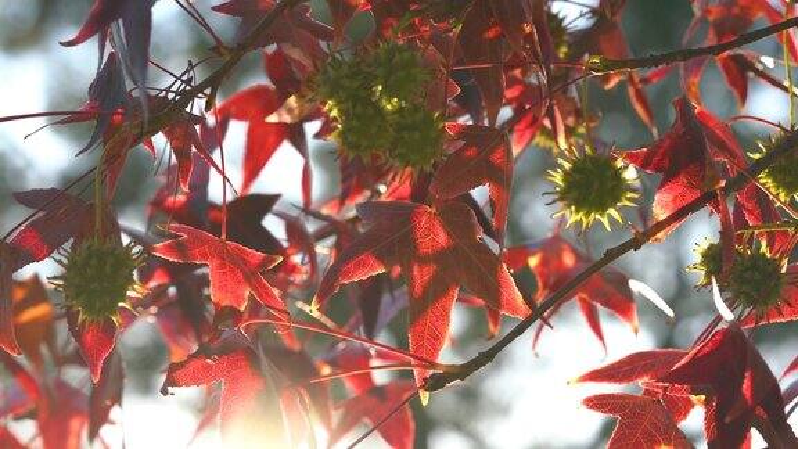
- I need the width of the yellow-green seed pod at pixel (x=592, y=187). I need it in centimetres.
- 3.6 centimetres
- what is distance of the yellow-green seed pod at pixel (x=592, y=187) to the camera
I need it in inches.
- 31.2 inches
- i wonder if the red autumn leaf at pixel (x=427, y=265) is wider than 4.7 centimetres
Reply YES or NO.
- YES
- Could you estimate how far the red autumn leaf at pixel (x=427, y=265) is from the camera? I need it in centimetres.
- 79.7 centimetres
